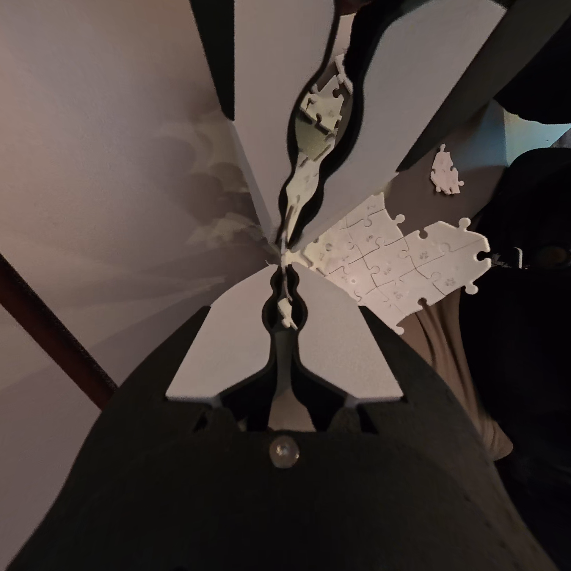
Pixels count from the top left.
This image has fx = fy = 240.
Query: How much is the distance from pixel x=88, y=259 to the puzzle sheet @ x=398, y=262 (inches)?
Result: ~7.2in
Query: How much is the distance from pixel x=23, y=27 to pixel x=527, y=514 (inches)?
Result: ~23.8in
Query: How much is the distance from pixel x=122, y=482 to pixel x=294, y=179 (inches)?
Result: ~5.9in
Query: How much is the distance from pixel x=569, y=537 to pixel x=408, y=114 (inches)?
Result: ~17.2in
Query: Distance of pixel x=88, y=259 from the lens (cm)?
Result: ~11.2cm
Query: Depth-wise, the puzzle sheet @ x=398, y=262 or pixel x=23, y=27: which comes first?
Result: pixel x=23, y=27
